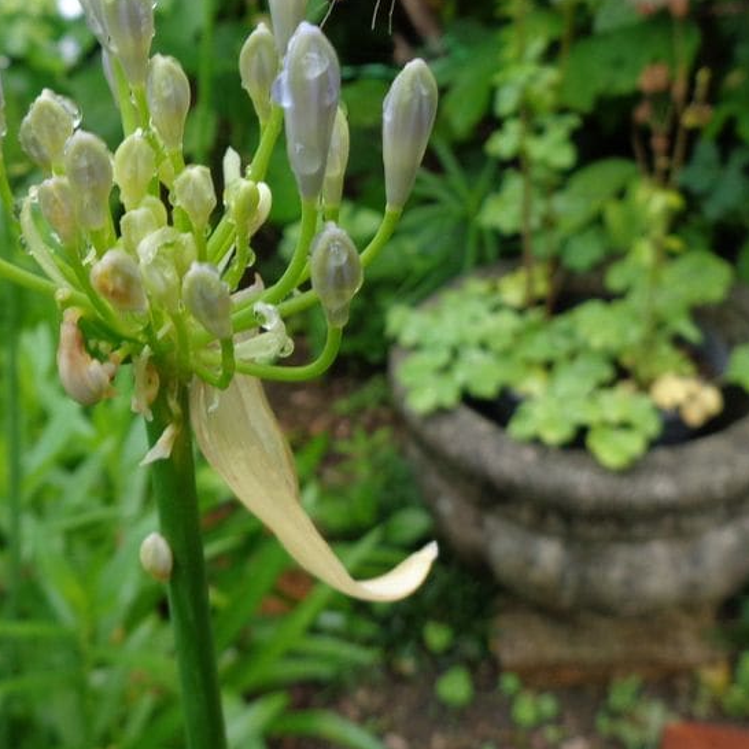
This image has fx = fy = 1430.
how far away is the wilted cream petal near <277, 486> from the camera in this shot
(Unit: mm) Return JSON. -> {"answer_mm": 215}
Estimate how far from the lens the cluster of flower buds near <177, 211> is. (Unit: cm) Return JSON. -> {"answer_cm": 22.2}
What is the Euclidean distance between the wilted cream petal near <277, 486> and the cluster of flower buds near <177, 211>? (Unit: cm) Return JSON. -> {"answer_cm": 4.5}
